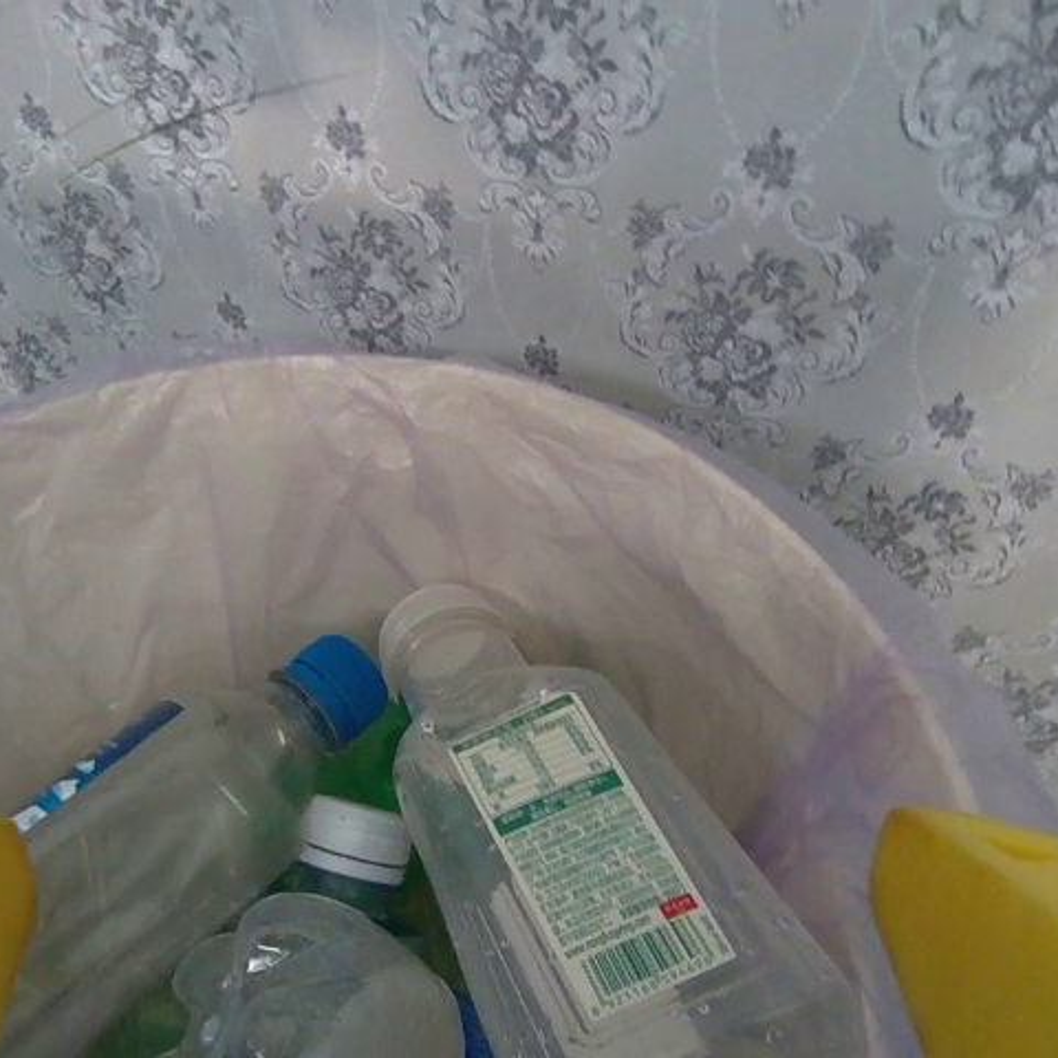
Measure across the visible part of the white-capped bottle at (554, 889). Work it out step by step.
Real span ≈ 5.6 cm
Edge pixels: (461, 963), (688, 784)
Apparent span = √((688 - 461)² + (963 - 784)²) = 289 px
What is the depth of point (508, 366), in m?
0.28
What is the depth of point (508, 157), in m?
0.23
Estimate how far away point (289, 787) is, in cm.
22.6
